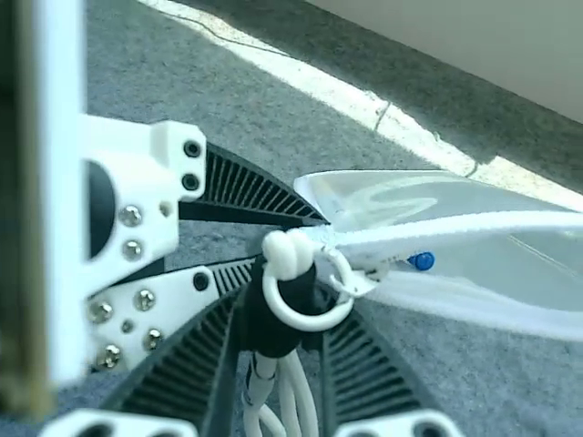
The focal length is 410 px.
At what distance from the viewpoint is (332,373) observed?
3.49 inches

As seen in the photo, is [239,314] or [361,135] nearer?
[239,314]

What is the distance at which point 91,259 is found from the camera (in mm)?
94

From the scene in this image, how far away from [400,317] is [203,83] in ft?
0.888

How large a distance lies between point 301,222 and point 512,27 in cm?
35.8

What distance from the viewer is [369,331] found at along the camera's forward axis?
0.100m

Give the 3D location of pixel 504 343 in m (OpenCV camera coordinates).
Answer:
(0.130, 0.080, 0.264)

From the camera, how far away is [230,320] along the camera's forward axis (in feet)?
0.355

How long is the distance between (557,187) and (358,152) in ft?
0.576

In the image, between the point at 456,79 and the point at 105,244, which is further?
the point at 456,79

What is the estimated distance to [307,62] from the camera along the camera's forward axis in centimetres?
42.2

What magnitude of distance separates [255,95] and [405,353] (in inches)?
10.19

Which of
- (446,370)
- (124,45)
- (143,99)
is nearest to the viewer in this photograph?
(446,370)

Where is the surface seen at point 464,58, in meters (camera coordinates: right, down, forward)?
(0.174, -0.172, 0.443)

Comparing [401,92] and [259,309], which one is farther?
[401,92]

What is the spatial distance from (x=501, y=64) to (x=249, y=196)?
386mm

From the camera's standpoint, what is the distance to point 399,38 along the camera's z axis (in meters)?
0.465

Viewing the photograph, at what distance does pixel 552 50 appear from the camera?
1.286 feet

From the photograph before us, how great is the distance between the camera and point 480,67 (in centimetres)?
43.9

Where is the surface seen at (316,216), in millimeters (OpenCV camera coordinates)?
(6, -1, 178)

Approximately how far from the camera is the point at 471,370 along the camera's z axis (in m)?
0.251

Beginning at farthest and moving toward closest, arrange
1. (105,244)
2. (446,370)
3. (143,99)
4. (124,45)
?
1. (124,45)
2. (143,99)
3. (446,370)
4. (105,244)

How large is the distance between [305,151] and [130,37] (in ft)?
0.727
